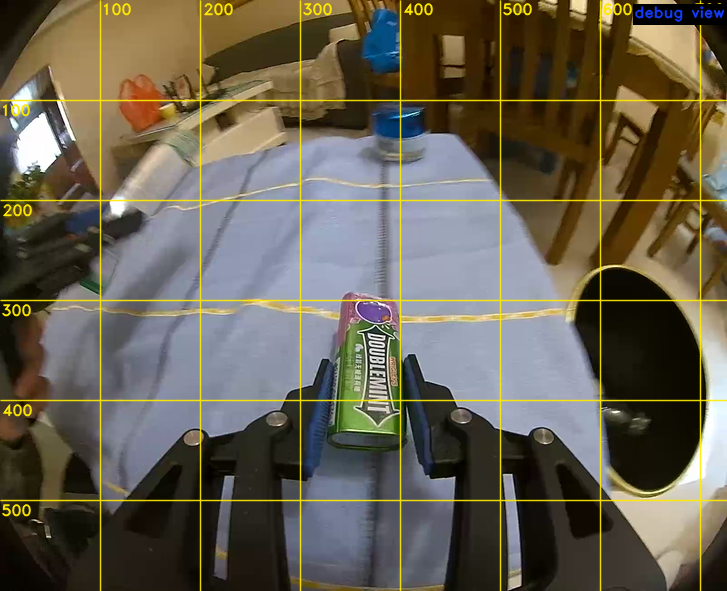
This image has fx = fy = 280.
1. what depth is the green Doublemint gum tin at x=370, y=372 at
110 mm
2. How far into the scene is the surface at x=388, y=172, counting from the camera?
284 mm
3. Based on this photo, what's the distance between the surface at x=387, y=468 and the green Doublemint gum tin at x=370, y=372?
57 mm
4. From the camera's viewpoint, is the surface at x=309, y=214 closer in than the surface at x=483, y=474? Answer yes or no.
No
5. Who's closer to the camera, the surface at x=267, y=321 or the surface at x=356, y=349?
The surface at x=356, y=349
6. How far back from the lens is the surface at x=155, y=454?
121 mm
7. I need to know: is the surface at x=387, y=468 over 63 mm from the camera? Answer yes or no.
Yes
